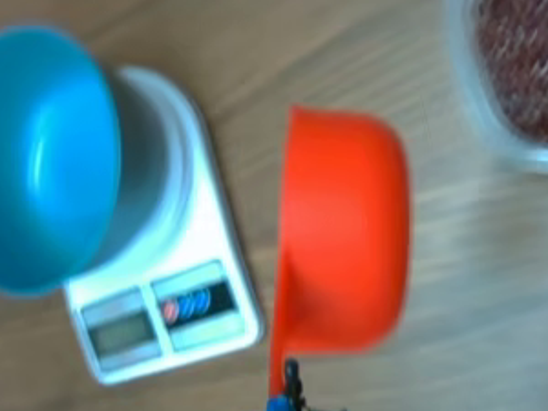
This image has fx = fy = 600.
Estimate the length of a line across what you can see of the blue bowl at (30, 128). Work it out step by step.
True span ≈ 16.6 cm
Opposite edges: (26, 28), (26, 295)
Span in pixels = 295 - 28 = 267 px
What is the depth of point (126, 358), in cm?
44.0
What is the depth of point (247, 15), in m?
0.410
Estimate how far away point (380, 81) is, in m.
0.368
